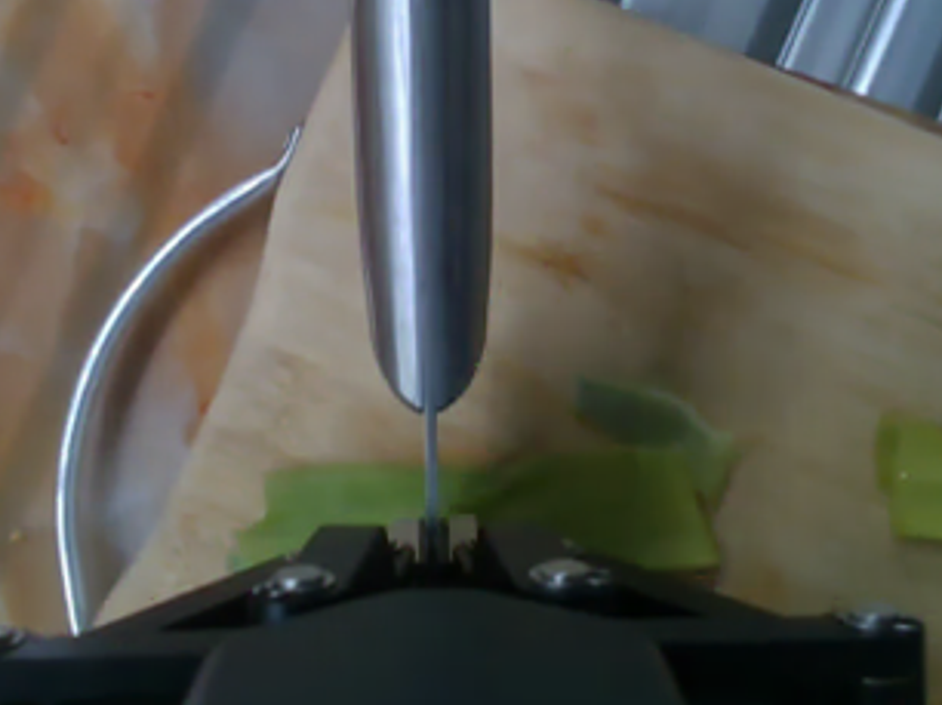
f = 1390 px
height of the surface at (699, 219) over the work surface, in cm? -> 2.0
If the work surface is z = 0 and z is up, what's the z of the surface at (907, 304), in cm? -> 2.0
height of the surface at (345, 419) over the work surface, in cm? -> 1.8
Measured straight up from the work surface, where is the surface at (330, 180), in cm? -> 1.9
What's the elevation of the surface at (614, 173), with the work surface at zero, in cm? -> 2.0
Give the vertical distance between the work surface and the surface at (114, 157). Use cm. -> 0.0
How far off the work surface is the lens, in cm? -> 32.0
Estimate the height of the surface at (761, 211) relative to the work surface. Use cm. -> 2.0
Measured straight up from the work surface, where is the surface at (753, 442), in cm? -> 2.0
